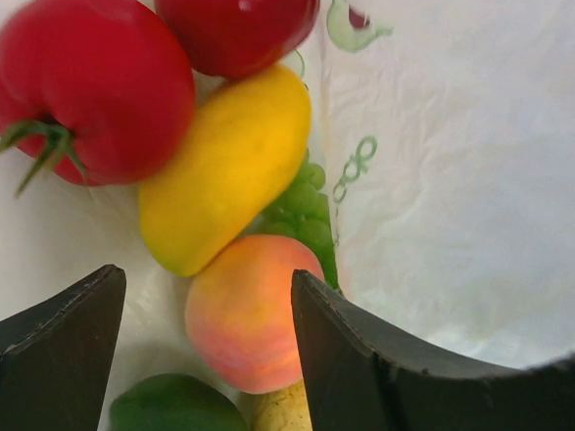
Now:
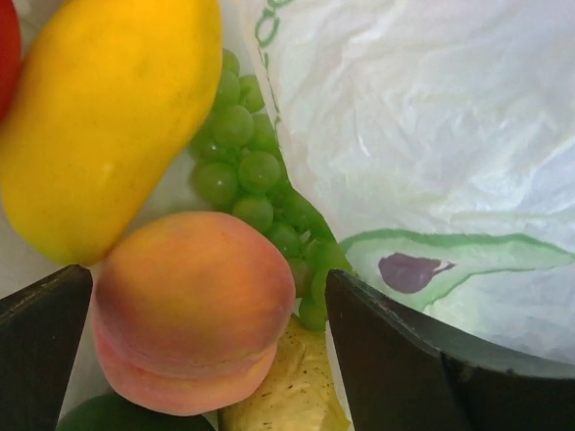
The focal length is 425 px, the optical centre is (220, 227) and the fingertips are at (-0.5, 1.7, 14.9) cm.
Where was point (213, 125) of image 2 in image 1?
[288, 195]
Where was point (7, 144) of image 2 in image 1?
[159, 183]
